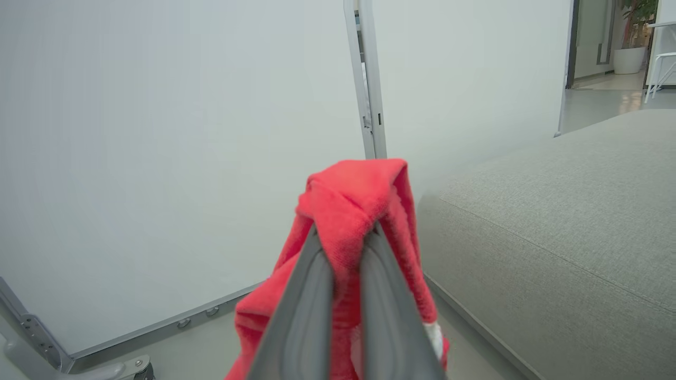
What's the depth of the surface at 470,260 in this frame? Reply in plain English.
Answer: The depth of the surface at 470,260 is 19.4 inches.
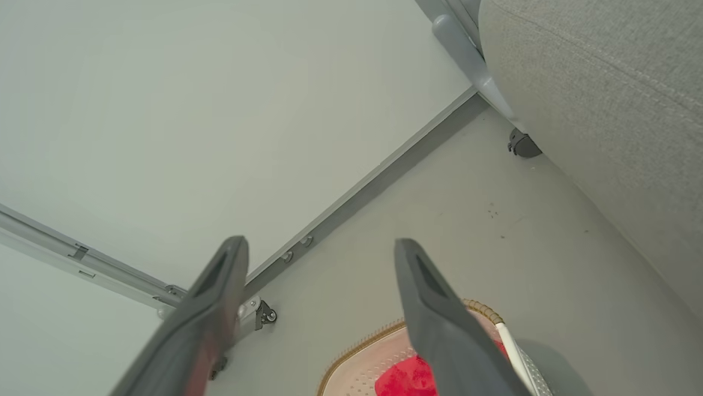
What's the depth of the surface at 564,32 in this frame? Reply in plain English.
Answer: The depth of the surface at 564,32 is 12.3 inches.
